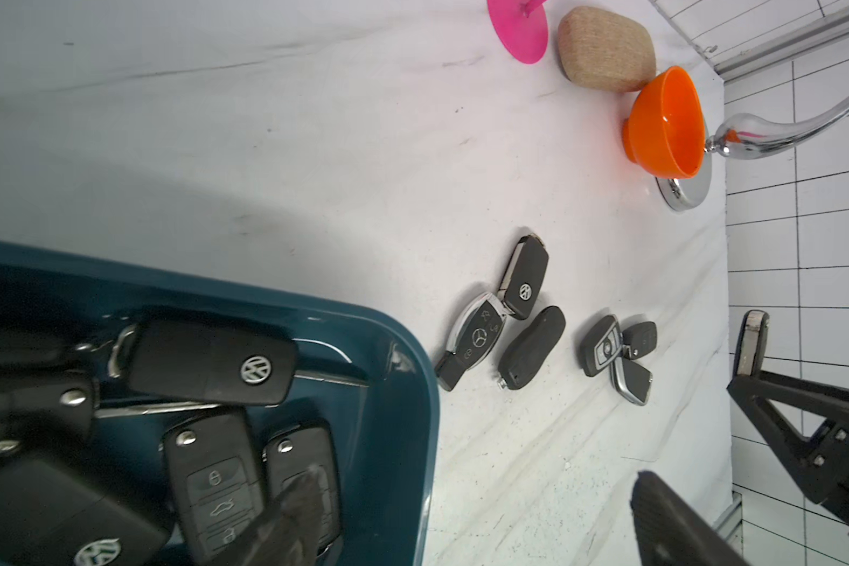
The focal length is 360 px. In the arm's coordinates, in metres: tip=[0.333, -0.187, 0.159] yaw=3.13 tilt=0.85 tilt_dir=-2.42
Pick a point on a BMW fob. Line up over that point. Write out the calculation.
BMW fob: pixel (602, 346)
Spot straight below the gripper: (310, 394)
Gap right in the picture ~ 0.267 m
Gap up in the picture ~ 0.007 m
Picture right, in the arm's axes = (cos(yaw), sin(yaw)) = (cos(3.13), sin(3.13)) = (-1.000, 0.012)
Picture up, in the arm's axes = (-sin(yaw), cos(yaw)) = (-0.012, -1.000)
Move = gap right * picture right + gap up * picture up = 0.267 * (-1.000, 0.012) + 0.007 * (-0.012, -1.000) = (-0.267, -0.004) m
New position = tip + move = (0.333, -0.187) + (-0.267, -0.004) = (0.066, -0.191) m
Distance to move = sqrt((-0.267)**2 + (-0.004)**2) = 0.267 m
Lined up to begin with (within 0.02 m)? 0.267 >= 0.02, so no
